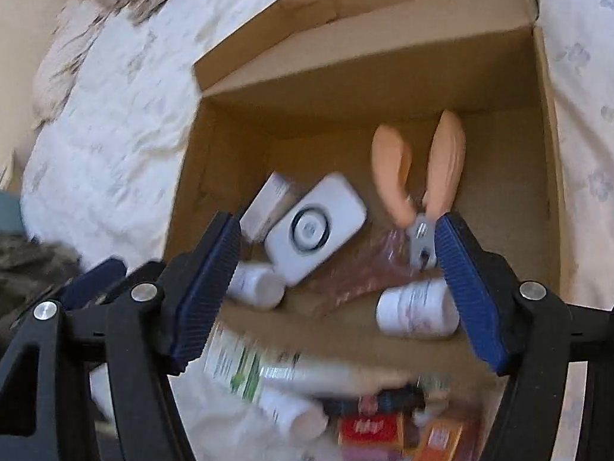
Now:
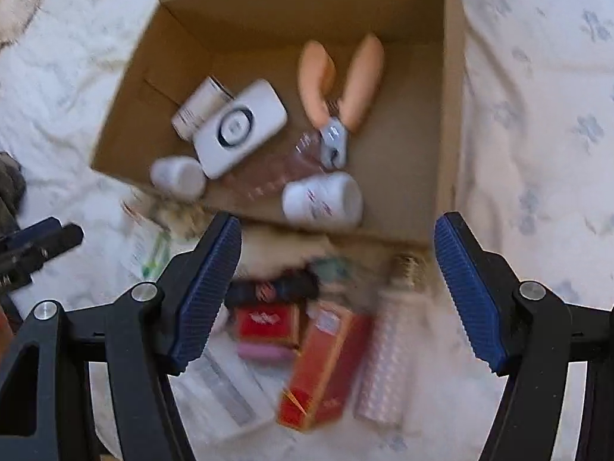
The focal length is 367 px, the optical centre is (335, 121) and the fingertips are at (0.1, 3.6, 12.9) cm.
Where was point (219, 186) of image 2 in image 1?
[301, 292]
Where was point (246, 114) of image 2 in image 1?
[320, 214]
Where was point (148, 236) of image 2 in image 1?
[232, 348]
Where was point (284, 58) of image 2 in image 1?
[352, 143]
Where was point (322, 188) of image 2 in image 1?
[418, 302]
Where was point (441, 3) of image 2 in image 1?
[533, 70]
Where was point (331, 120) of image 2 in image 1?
[417, 217]
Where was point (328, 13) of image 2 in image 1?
[394, 88]
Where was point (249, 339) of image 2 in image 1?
[352, 443]
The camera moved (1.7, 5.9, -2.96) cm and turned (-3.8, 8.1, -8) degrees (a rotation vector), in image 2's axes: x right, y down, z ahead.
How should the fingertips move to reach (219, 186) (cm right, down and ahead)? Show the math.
Match in image 1: (301, 292)
Lens distortion: too large to triangulate
Estimated depth ≈ 32.4 cm
Right of the camera ≈ -10.7 cm
Down from the camera ≈ 6.0 cm
From the fingertips = (right, down, depth) - fingertips = (-10.7, 6.0, 32.4) - (0.1, 3.6, 12.9) = (-10.8, 2.4, 19.5) cm
Between the fingers? no
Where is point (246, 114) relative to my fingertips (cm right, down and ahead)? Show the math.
Match in image 1: (320, 214)
Lens distortion: small
Corrected for the turn = (320, 214) rotated by (3.8, -8.1, 8) degrees = (257, 183)
Shift in y = 183 - 114 = 69 px
Pixels from centre = 183 - 121 = 62 px
Depth = (focal length × move down - pixels from centre × move ahead) / shift = (367 × 5.9 - 62 × (-2.96)) / 69 = (2165.3 - (-183.52)) / 69 = 2348.82 / 69 = 34.0 cm
Right of the camera ≈ -8.5 cm
Down from the camera ≈ -0.6 cm
From the fingertips = (right, down, depth) - fingertips = (-8.5, -0.6, 34.0) - (0.1, 3.6, 12.9) = (-8.6, -4.2, 21.1) cm
Between the fingers? no
